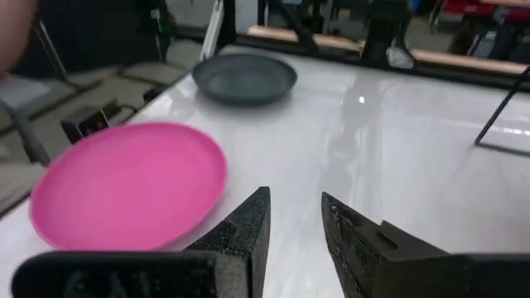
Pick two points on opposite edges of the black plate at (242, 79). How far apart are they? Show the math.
Physical size ~ 18.6 cm
Edge pixels: (194, 79), (296, 79)
Apparent size = 296 - 194 = 102 px
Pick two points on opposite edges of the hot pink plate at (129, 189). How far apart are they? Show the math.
Physical size ~ 18.8 cm
Edge pixels: (36, 186), (224, 186)
Apparent size = 224 - 36 = 188 px
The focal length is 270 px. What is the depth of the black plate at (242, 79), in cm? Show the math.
Depth = focal length * physical size / apparent size = 270 * 18.6 / 102 = 49.2 cm
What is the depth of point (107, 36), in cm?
221.6
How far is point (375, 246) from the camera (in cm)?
6.1
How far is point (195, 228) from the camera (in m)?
0.272
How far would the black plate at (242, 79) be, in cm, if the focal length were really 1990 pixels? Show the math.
Depth = focal length * physical size / apparent size = 1990 * 18.6 / 102 = 362.9 cm
